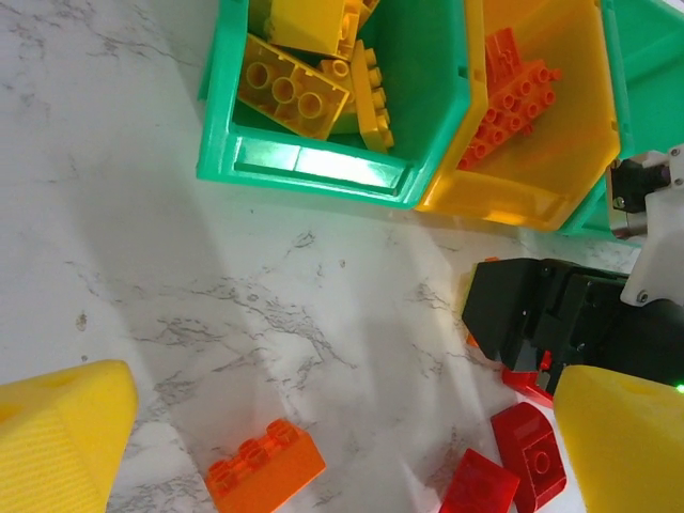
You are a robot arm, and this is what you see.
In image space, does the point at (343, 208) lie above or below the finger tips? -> Above.
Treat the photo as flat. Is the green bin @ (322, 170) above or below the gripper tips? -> Above.
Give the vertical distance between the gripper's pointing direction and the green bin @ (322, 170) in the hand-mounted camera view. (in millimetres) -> 6 millimetres up.
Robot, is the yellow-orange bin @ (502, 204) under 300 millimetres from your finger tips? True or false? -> True.
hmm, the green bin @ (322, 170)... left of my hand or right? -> Left.
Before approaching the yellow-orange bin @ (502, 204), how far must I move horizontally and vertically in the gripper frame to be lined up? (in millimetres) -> 98 millimetres right, 29 millimetres down.
